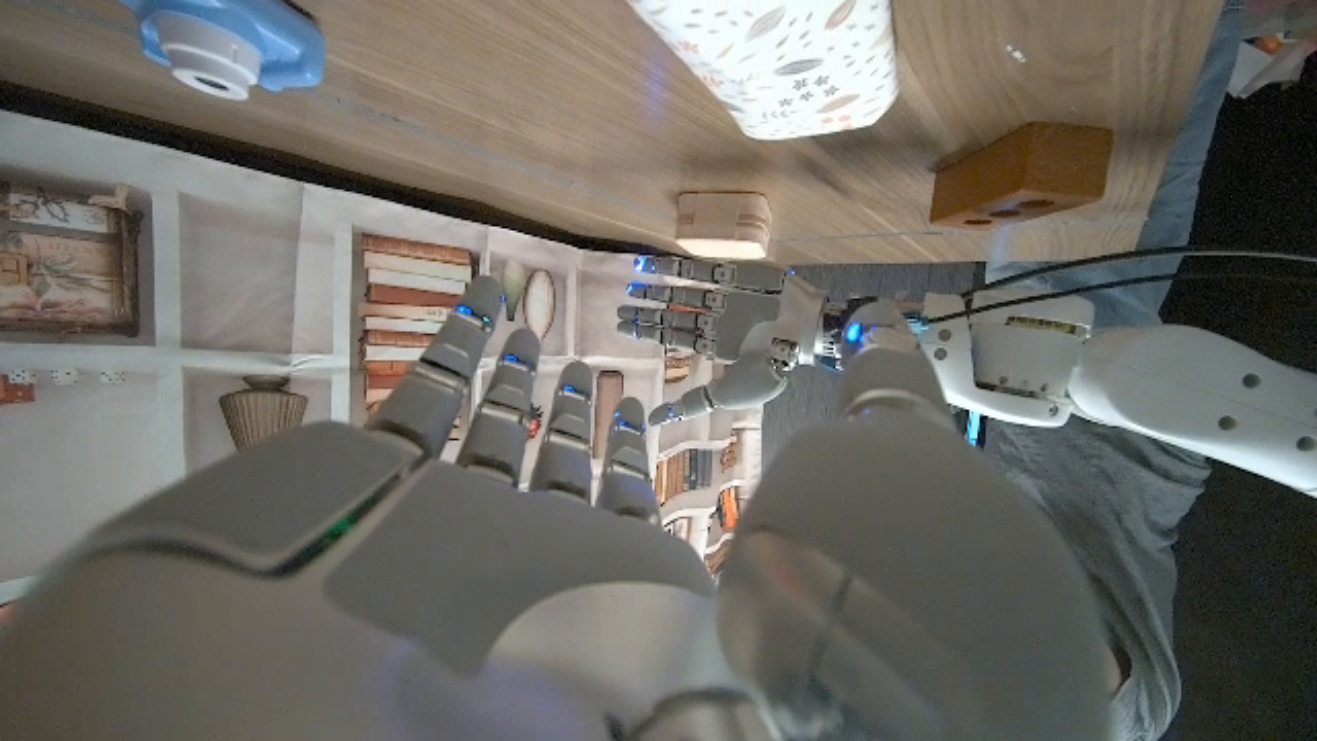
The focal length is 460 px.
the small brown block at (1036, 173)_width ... 54 millimetres
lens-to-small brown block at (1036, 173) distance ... 284 millimetres
